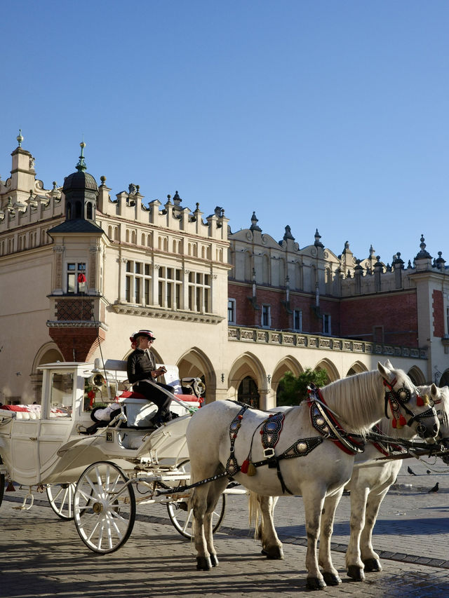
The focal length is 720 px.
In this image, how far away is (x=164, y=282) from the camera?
31688 mm

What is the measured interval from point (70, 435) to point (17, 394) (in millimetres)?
22788

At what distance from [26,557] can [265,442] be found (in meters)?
2.87

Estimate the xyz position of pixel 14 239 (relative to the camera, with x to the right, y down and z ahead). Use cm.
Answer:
(-929, -264, 3180)

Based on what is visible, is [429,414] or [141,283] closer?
[429,414]

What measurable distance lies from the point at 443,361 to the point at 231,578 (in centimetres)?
3892

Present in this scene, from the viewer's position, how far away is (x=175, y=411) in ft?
27.3

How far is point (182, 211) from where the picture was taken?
33031 mm

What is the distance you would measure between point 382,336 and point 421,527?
120ft

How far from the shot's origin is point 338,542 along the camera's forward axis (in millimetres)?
8117

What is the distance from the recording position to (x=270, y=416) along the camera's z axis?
663 cm

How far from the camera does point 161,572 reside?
655cm

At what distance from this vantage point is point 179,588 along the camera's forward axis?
590cm

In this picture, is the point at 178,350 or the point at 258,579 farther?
the point at 178,350

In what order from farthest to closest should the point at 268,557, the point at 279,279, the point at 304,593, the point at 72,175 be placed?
the point at 279,279, the point at 72,175, the point at 268,557, the point at 304,593

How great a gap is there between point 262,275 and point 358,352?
683 centimetres

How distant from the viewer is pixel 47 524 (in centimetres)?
958

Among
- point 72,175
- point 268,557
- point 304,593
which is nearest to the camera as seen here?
point 304,593

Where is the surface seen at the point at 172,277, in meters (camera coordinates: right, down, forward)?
(-2.33, -0.97, 32.03)

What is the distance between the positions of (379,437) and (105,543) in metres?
3.35

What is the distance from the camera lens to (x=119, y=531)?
7375mm

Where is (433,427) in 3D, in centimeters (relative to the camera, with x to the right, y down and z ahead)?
(172, 106, 592)

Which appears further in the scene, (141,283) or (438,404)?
(141,283)
